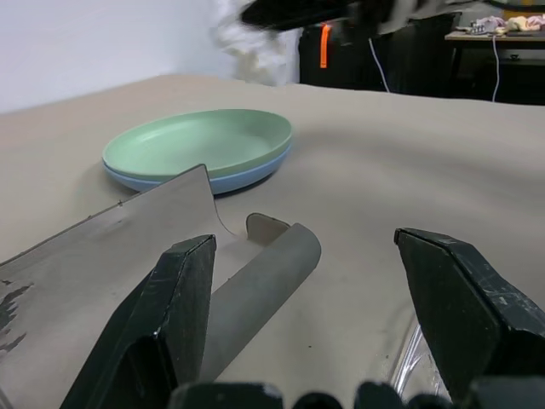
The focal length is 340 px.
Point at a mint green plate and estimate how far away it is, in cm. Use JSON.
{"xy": [233, 141], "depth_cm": 41.6}
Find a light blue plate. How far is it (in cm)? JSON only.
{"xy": [233, 182], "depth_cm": 29.5}
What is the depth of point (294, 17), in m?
0.248
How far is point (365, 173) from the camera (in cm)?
33.3
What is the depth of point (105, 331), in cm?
6.1
